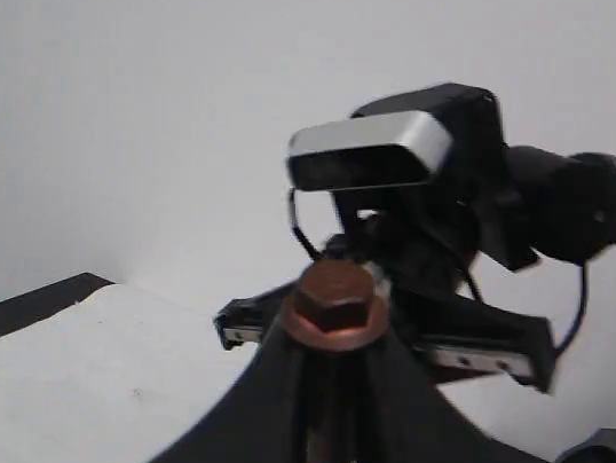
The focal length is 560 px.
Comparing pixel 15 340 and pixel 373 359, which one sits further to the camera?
pixel 15 340

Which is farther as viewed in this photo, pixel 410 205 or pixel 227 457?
pixel 410 205

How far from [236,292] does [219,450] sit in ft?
2.492

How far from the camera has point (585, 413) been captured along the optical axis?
0.720 meters

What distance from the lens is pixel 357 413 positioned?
0.100m

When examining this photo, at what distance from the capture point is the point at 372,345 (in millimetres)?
100

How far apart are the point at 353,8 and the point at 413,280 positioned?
0.494 m

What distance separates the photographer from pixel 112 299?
2.833 feet

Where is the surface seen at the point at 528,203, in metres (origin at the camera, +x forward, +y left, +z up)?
(0.306, -0.120, 0.015)

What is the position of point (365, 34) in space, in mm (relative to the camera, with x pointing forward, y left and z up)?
(658, -69, 233)

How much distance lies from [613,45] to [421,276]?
0.461 metres

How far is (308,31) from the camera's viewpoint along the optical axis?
2.236 feet

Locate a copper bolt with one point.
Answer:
[339, 306]

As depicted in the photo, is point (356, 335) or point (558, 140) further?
point (558, 140)

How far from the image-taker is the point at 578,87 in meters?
0.596

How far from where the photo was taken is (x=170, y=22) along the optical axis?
2.436ft

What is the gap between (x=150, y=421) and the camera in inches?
24.51

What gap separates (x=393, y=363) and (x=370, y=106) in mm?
195
